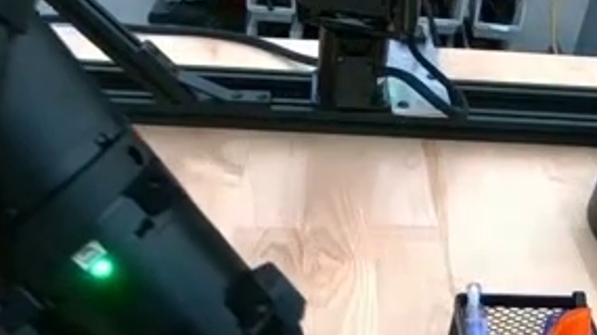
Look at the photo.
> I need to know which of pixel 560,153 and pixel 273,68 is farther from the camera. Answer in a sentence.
Of pixel 560,153 and pixel 273,68, the one with the larger depth is pixel 273,68.
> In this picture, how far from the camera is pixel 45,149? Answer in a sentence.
The distance from the camera to pixel 45,149 is 16.1 centimetres.
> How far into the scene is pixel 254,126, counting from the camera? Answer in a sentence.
Measured from the camera, pixel 254,126 is 56.2 centimetres away.
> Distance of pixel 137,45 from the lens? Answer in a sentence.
The scene depth at pixel 137,45 is 53.6 centimetres.
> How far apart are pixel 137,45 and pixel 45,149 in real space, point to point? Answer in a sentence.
The actual distance between pixel 137,45 and pixel 45,149 is close to 39.0 centimetres.
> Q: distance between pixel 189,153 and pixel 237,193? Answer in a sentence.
The 3D distance between pixel 189,153 and pixel 237,193 comes to 6.5 centimetres.
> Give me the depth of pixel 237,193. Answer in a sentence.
The z-distance from the camera to pixel 237,193 is 48.8 centimetres.
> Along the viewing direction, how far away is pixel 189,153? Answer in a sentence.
The range from the camera to pixel 189,153 is 53.1 centimetres.
